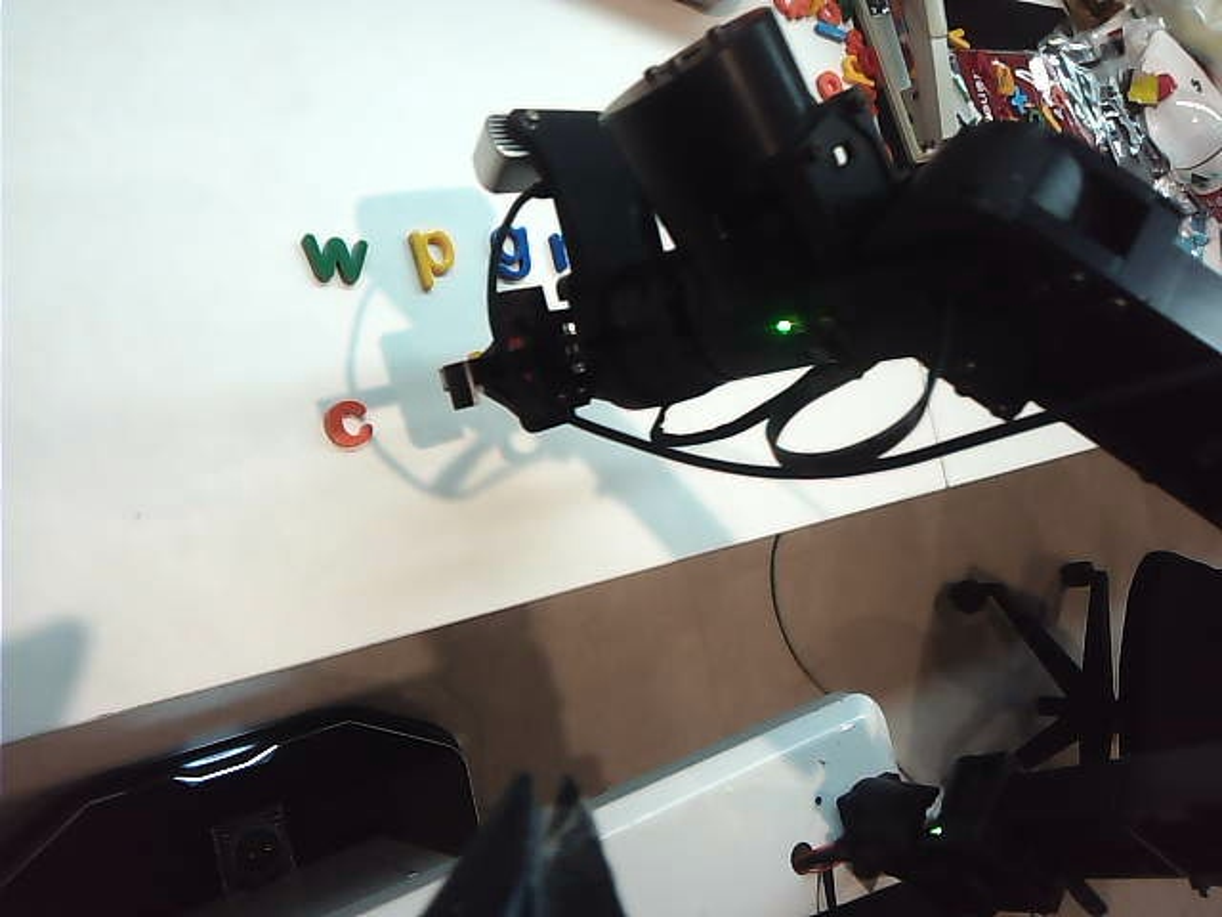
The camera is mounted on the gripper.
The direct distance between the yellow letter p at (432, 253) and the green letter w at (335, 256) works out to 56 mm.
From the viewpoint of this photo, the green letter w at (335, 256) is 453 mm away.
